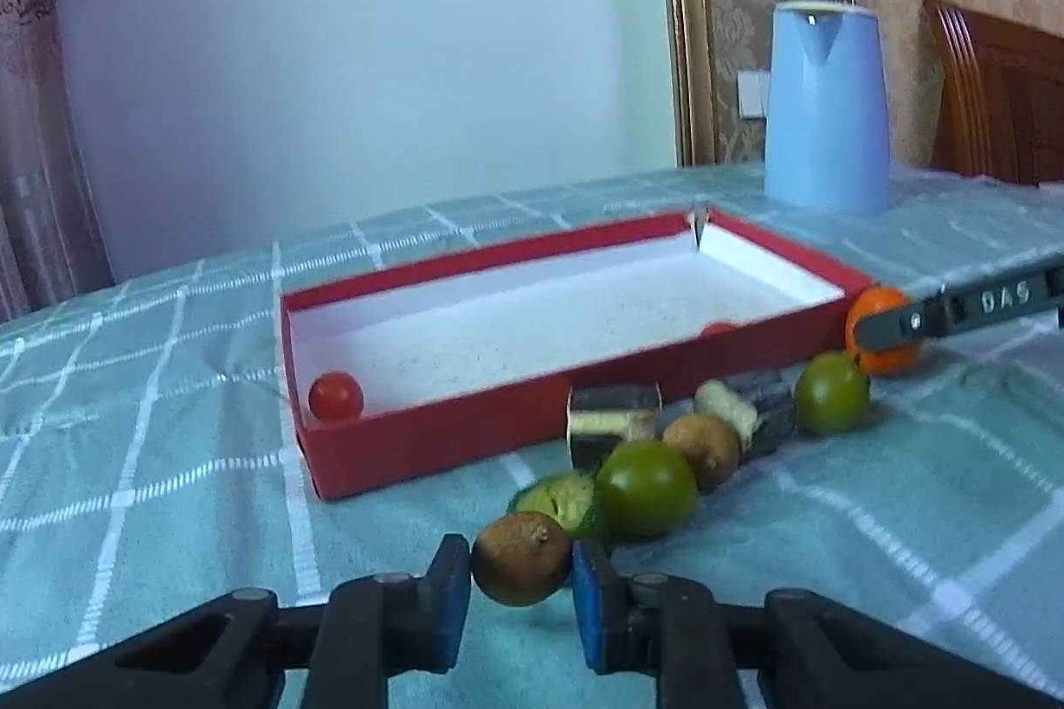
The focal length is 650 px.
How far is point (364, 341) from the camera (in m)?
0.39
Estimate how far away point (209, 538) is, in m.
0.23
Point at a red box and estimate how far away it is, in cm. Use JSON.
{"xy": [467, 351], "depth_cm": 36.4}
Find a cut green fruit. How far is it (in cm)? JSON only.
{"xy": [569, 499], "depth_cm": 19.8}
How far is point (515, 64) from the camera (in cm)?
113.7
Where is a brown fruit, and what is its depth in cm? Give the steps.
Location: (521, 557)
Endpoints: (521, 512), (521, 606)
Size in the image = 606 - 512 = 94 px
Real size ≈ 2.3 cm
Depth = focal length · real size / size in the image = 650 · 2.3 / 94 = 15.9 cm
